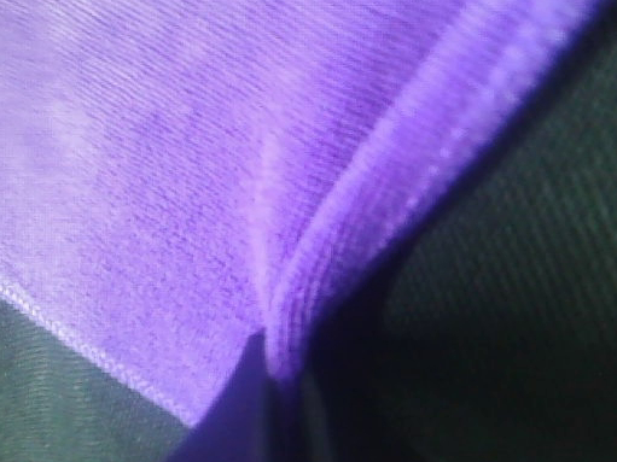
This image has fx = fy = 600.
The spot at [403, 245] sits 4.0 inches from the camera.
The depth of the spot at [517, 240] is 3.7 inches.
Looking through the camera, the spot at [476, 433] is about 4.2 inches away.
Of the spot at [406, 370] and the spot at [7, 454], the more distant from the viewpoint is the spot at [7, 454].
From the lens, the spot at [203, 243] is about 5.0 inches away.
The spot at [150, 278] sits 5.5 inches from the camera.
The distance of the spot at [150, 278] from the spot at [403, 245] is about 2.6 inches.
Between the spot at [517, 240] and the spot at [203, 243], the distance is 2.5 inches.
